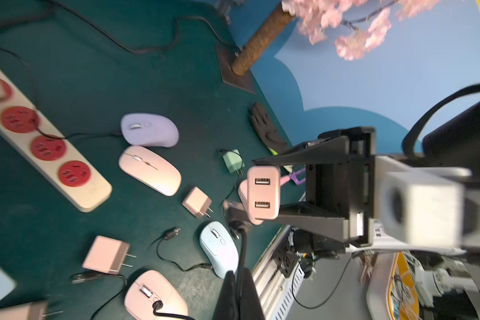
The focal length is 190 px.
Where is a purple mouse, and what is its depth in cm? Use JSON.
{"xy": [150, 130], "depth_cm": 35.4}
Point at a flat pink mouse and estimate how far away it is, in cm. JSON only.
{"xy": [150, 170], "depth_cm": 33.8}
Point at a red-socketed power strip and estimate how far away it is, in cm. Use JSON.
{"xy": [92, 198], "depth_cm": 27.6}
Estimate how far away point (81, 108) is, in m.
0.321
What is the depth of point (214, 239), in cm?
36.9
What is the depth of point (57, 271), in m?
0.247
